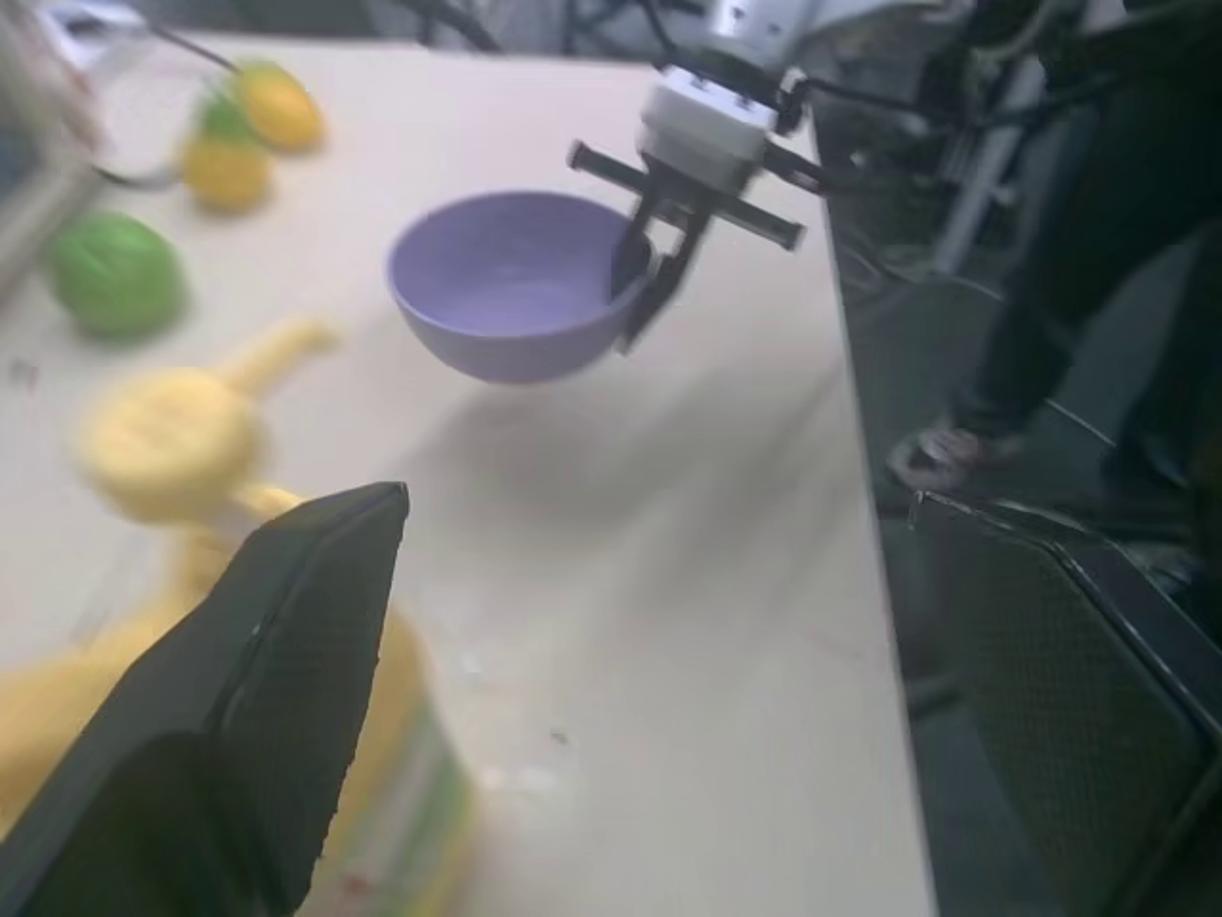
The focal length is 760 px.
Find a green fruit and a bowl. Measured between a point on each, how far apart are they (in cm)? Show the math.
Green fruit: pixel (115, 276), depth ≈ 43.5 cm
Bowl: pixel (516, 283), depth ≈ 40.8 cm
Offset across the image ≈ 23.8 cm
Depth offset = 43.5 − 40.8 = 2.7 cm
Straight-line distance = √(offset across the image² + depth offset²) = √(23.8² + 2.7²) = 24.0 cm
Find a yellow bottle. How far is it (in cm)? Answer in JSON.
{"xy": [170, 432], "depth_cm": 15.2}
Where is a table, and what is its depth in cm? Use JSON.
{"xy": [690, 574], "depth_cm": 35.9}
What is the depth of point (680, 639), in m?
0.338
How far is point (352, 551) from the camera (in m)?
0.080
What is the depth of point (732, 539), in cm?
37.1
